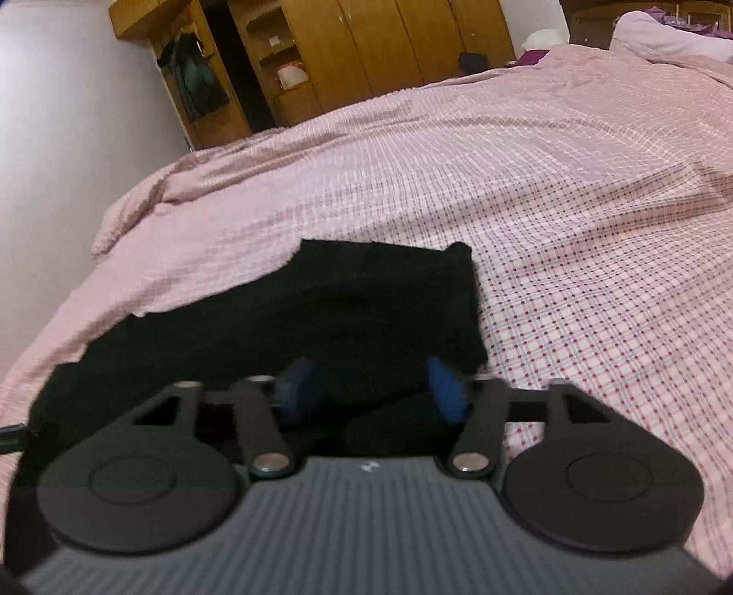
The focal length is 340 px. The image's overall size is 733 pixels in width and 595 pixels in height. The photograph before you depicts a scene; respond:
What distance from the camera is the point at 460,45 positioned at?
7.071ft

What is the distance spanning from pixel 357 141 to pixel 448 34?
224.9cm

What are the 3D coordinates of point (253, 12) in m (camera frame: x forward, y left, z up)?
(2.115, 1.082, 2.433)

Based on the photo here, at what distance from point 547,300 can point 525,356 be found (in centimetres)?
4.4

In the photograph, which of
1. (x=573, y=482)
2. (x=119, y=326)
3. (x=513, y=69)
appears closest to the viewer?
(x=573, y=482)

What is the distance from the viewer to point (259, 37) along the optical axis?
7.705 ft

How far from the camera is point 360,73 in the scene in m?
2.27

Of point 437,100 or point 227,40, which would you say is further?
point 227,40

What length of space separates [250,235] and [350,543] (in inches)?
17.21

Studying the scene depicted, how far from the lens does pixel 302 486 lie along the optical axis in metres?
0.05

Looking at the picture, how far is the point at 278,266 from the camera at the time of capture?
1.102 feet

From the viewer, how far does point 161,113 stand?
2.41 metres

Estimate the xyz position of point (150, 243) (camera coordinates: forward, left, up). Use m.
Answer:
(0.653, 0.520, 0.099)

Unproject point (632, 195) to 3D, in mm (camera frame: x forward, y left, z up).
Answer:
(216, -216, 76)

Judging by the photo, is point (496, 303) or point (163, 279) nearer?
point (496, 303)

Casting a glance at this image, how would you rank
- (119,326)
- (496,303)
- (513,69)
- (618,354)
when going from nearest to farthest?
(618,354)
(496,303)
(119,326)
(513,69)

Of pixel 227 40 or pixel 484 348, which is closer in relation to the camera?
pixel 484 348

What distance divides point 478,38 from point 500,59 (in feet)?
0.83

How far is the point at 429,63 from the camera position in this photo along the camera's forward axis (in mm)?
2245

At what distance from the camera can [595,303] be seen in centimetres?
16.9

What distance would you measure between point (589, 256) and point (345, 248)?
20.6 centimetres

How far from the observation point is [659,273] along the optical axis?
16.2 centimetres

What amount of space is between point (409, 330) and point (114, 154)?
8.970 ft
